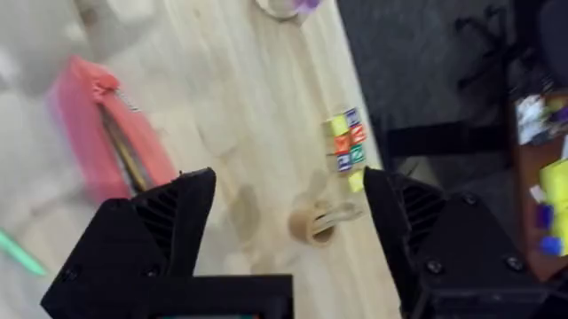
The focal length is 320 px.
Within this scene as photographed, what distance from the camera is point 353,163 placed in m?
0.57

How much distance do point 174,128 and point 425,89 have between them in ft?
6.46

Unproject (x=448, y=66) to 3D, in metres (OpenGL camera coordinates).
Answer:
(1.086, 0.604, -2.196)

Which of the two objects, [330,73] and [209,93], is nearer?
[209,93]

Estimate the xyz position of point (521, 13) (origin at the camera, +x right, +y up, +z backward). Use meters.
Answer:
(1.784, 1.084, -2.480)

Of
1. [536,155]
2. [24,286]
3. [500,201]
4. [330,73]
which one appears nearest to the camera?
[24,286]

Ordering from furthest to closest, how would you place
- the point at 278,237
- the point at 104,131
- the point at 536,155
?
the point at 536,155, the point at 278,237, the point at 104,131

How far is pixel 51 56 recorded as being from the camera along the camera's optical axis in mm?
383

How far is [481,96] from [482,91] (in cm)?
3.3

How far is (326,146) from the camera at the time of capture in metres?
0.57

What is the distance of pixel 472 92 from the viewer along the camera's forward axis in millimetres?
2326

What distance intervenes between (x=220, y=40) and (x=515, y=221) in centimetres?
286.5

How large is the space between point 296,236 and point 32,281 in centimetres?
34.1

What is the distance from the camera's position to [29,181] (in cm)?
36.9

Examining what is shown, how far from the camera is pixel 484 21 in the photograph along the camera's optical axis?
2390mm

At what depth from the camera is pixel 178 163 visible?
1.476 ft

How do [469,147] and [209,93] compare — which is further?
[469,147]

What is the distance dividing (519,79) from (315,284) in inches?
113.22

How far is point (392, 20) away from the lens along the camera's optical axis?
1.94 m

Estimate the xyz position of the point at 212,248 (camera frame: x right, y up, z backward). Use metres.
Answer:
(-0.109, -0.136, -0.470)

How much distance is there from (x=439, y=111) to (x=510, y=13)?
3.750ft

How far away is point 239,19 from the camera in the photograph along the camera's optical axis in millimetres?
501

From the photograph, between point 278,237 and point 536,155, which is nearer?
point 278,237
